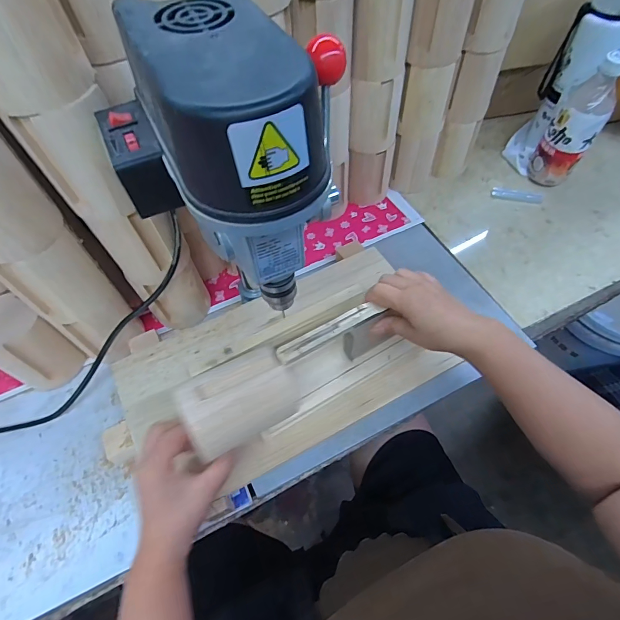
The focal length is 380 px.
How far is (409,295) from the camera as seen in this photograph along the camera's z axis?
37.6cm

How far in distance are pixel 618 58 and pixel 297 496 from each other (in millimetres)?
1070

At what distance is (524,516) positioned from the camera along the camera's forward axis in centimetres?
95.4

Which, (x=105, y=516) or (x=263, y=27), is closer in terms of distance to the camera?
(x=263, y=27)

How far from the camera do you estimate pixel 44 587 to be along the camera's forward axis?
1.198ft

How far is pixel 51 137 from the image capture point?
12.08 inches

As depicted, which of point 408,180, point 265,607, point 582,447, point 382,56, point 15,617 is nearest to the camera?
point 582,447

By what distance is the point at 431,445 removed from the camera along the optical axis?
1.886 feet

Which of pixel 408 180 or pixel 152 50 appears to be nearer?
pixel 152 50

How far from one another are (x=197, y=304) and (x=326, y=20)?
35.3 cm

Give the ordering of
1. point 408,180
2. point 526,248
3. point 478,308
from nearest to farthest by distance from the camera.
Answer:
1. point 478,308
2. point 526,248
3. point 408,180

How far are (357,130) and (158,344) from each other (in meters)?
0.40

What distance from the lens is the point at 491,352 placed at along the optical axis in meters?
0.34

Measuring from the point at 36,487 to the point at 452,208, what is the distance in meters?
0.69

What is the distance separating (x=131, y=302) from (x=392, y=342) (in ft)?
1.07

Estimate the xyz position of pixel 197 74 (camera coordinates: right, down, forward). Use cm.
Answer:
(-5.5, -11.4, 19.5)

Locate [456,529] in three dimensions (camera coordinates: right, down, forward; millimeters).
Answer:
(181, 271, 442)

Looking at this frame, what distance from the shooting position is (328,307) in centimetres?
50.4

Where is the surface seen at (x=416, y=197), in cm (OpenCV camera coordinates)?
(18.6, -18.9, 65.7)

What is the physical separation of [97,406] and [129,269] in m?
0.18

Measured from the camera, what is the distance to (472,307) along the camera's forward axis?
526 mm

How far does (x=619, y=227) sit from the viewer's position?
0.58m

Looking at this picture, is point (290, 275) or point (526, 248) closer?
point (290, 275)
